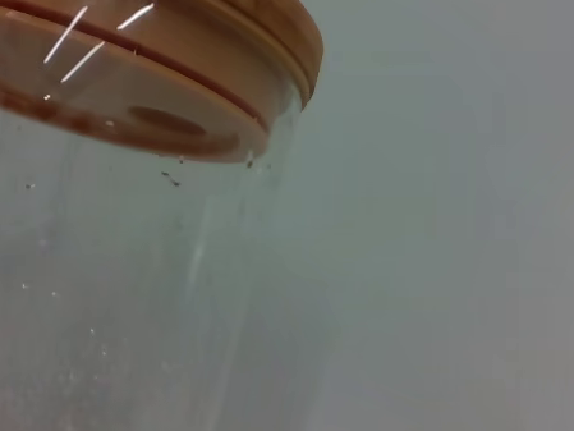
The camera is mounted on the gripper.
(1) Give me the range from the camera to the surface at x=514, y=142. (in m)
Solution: 0.351
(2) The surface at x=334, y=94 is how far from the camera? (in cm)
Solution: 37.0
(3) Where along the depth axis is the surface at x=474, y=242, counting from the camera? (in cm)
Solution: 34.7
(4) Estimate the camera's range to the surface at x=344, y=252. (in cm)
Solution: 35.6
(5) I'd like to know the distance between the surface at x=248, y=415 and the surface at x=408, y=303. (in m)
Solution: 0.087
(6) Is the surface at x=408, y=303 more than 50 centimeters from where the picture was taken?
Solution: no
